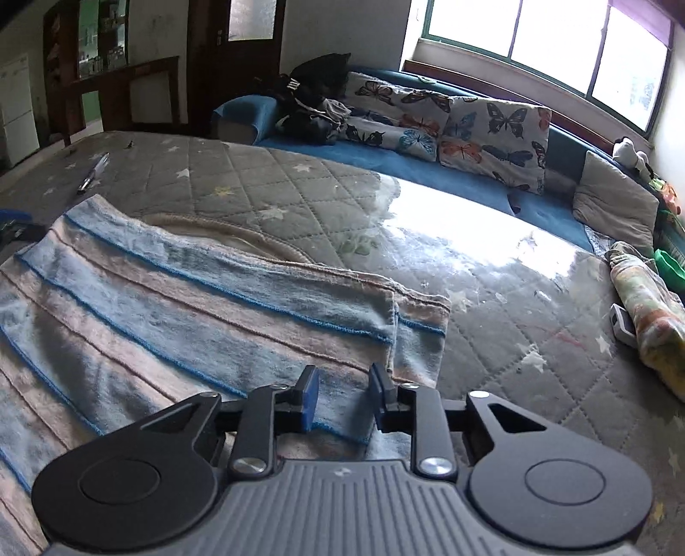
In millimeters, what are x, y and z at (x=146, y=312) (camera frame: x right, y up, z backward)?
(-132, -10, -186)

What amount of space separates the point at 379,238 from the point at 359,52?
6.057 ft

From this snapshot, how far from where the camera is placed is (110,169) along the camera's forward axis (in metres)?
0.346

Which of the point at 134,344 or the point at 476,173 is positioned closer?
the point at 134,344

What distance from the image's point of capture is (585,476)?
41 mm

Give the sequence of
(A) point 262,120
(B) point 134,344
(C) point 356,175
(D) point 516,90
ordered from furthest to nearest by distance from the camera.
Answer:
1. (D) point 516,90
2. (A) point 262,120
3. (C) point 356,175
4. (B) point 134,344

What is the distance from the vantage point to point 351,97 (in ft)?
4.829

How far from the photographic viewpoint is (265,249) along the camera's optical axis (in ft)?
0.816

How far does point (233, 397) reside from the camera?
0.156 metres

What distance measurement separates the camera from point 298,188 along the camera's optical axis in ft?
1.074

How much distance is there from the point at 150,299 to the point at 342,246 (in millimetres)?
156

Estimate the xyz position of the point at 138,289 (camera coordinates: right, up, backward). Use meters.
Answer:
(-0.149, 0.005, -0.199)

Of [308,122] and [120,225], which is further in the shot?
[308,122]

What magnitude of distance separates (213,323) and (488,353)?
182mm

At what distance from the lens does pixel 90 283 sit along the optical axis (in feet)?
0.639

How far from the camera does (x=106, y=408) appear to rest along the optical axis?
13.4cm

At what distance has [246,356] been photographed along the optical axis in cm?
17.5

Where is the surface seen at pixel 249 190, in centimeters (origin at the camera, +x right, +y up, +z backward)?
(-9.8, 11.4, -31.6)

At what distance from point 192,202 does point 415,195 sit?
246mm

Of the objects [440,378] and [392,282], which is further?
[392,282]

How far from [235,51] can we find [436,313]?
2.631 meters

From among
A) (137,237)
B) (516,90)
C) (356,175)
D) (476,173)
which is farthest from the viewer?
(516,90)

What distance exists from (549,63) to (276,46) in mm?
2030
